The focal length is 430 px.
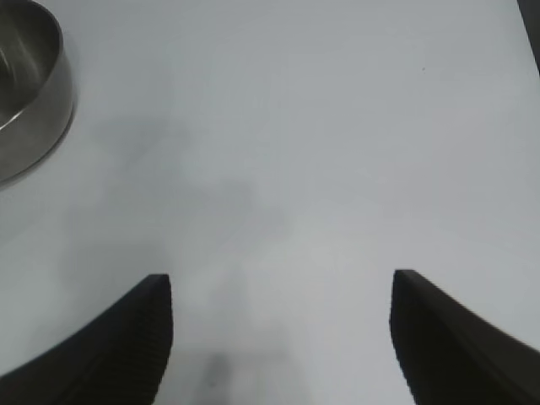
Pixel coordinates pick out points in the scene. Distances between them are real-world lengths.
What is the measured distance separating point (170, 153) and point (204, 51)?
0.466ft

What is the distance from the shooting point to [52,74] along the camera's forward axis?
1.155 ft

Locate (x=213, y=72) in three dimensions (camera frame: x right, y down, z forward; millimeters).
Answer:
(-63, -130, 466)

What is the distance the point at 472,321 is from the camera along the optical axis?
0.297 ft

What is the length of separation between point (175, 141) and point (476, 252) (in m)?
0.28

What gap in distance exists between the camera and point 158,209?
0.38 meters

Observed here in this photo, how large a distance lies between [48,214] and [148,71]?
186 millimetres

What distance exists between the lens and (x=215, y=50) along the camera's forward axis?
484mm

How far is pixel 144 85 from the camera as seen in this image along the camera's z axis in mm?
456

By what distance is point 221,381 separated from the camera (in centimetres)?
30.0

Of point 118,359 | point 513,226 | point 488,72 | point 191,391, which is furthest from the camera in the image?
point 488,72

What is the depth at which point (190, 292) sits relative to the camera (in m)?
0.34

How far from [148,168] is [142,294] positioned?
312mm

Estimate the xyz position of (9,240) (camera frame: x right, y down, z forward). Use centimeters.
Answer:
(-21.5, 3.9, 35.8)

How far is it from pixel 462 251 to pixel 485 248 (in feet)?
0.06

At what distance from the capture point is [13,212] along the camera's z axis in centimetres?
37.3

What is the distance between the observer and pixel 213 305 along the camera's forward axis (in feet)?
1.08

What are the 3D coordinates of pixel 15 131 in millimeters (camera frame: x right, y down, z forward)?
(-199, -48, 338)

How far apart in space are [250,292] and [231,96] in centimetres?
21.1

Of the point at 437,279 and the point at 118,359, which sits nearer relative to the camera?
the point at 118,359

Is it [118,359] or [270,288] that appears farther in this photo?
[270,288]

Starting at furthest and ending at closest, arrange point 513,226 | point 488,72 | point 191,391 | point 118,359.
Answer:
1. point 488,72
2. point 513,226
3. point 191,391
4. point 118,359

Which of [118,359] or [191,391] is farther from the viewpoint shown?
[191,391]
